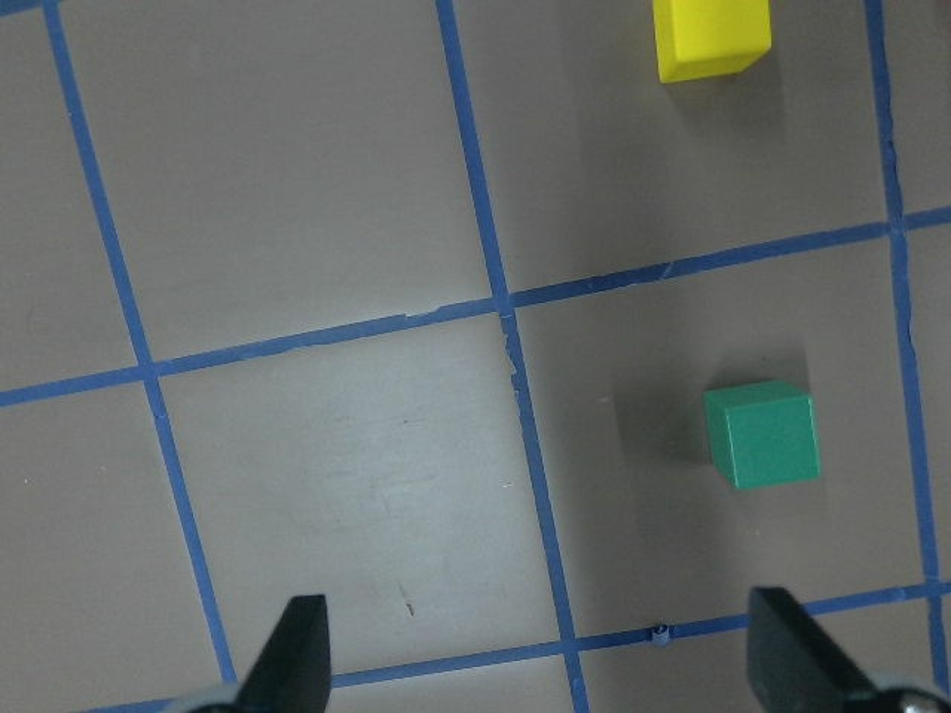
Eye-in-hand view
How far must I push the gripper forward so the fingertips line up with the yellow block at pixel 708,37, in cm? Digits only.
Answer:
22.2
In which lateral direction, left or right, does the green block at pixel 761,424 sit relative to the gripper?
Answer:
right
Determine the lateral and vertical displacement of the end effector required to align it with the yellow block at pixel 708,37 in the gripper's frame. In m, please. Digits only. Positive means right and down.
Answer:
[+0.104, -0.201]
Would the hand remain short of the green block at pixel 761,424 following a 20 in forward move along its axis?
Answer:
nope
